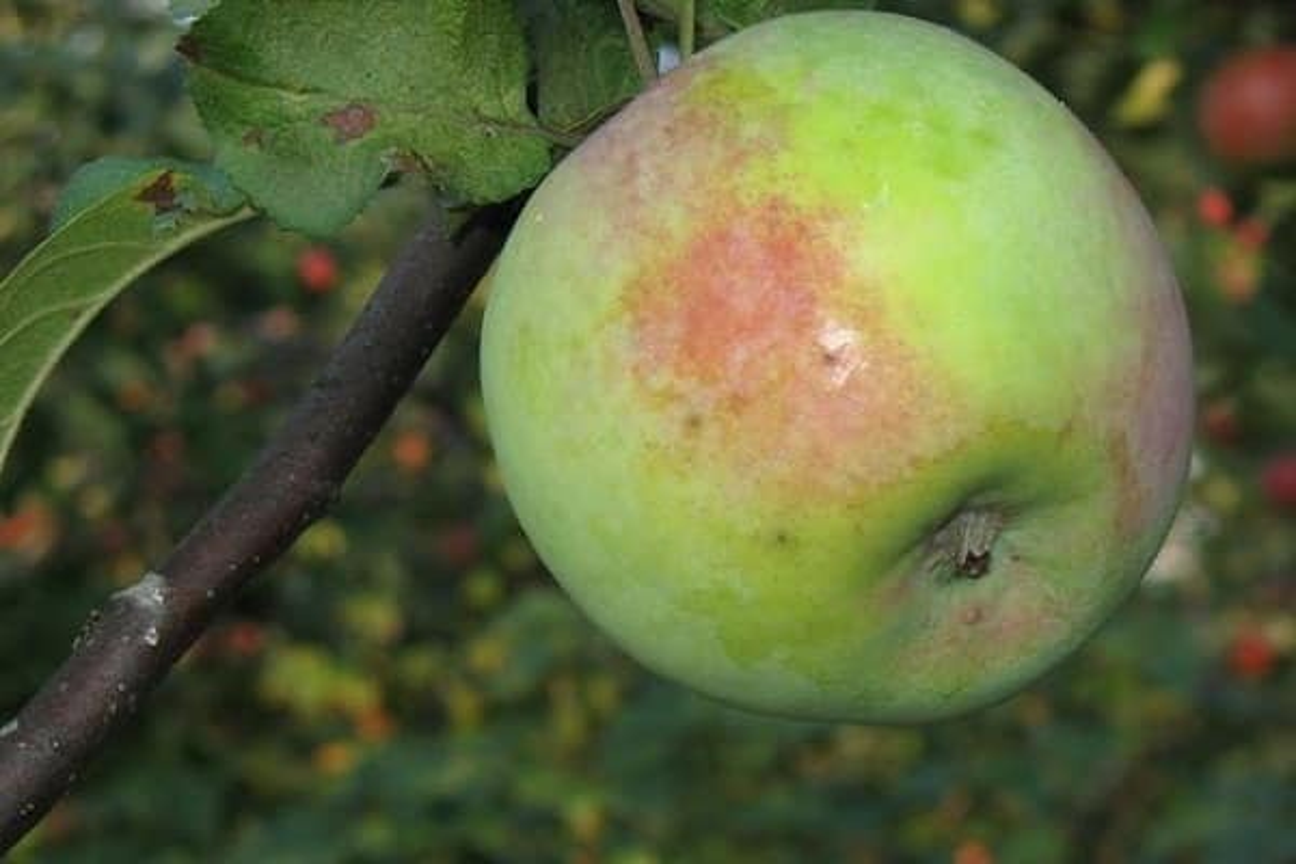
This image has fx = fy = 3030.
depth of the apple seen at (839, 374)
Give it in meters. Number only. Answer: 0.311
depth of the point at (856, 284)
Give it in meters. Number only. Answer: 0.313
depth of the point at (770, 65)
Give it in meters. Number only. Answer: 0.325
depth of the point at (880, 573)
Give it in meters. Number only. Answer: 0.323
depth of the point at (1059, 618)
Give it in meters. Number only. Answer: 0.342
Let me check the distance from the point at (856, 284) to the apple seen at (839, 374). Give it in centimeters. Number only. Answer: 1.0
